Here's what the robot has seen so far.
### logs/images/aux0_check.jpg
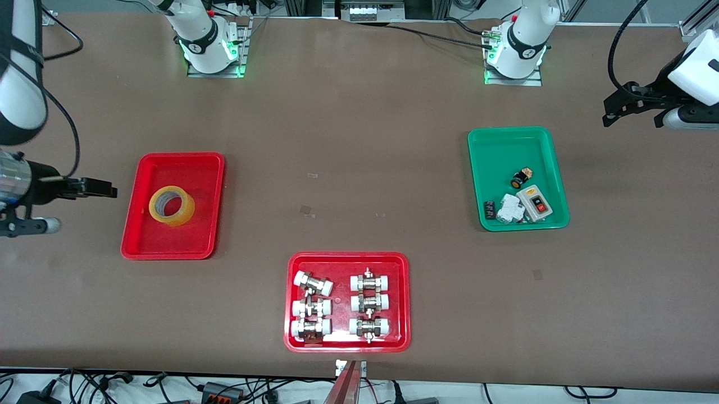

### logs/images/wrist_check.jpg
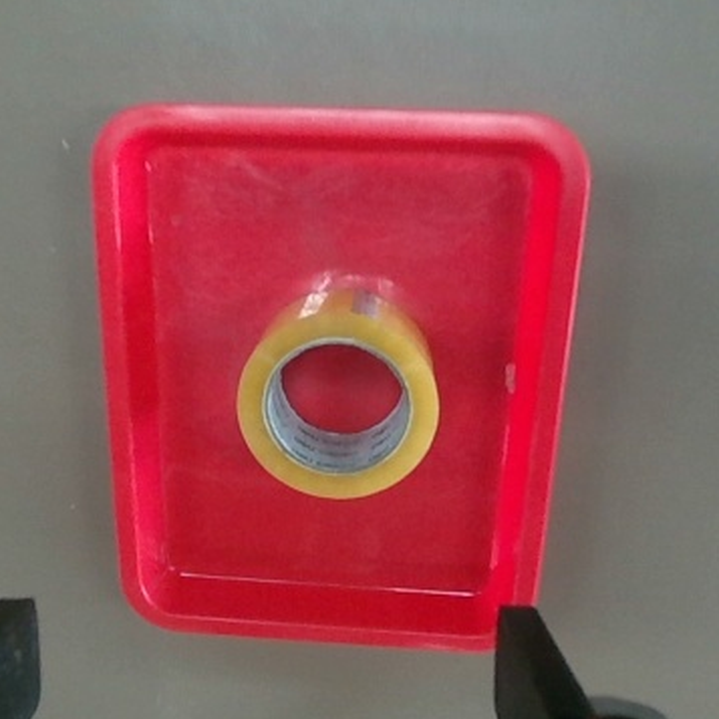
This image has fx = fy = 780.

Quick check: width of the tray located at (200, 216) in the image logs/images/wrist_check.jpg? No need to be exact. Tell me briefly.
11 in, roughly.
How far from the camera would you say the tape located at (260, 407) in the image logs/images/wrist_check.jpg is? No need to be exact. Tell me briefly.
Depth: 17 in.
